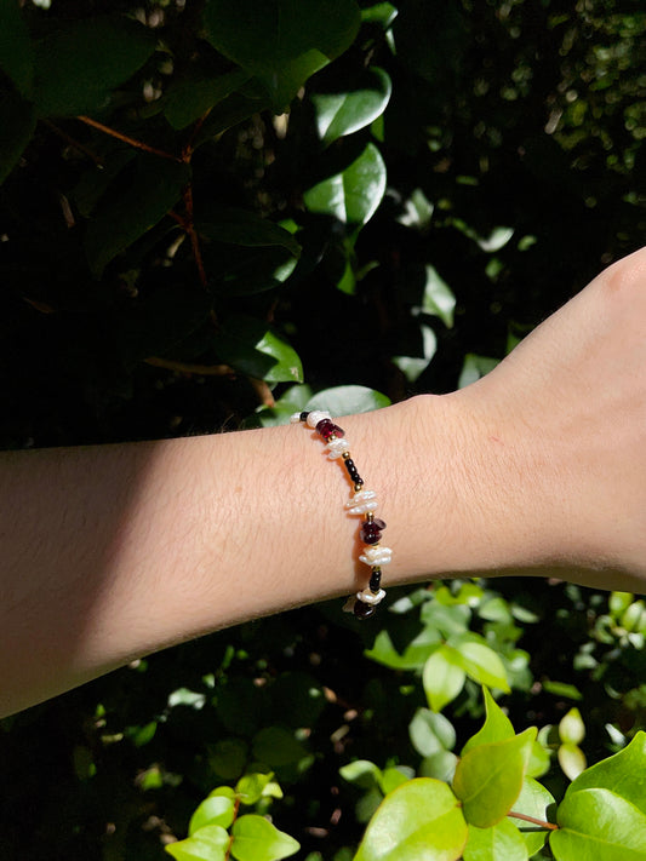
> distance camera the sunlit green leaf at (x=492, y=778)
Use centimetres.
24.9 cm.
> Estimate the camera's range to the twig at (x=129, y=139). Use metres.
0.276 m.
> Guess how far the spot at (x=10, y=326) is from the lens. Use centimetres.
37.6 cm.
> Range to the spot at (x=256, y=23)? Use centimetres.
21.7 cm.
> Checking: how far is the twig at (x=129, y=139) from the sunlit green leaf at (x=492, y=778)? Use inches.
8.7 in.
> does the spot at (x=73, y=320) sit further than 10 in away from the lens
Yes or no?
Yes.
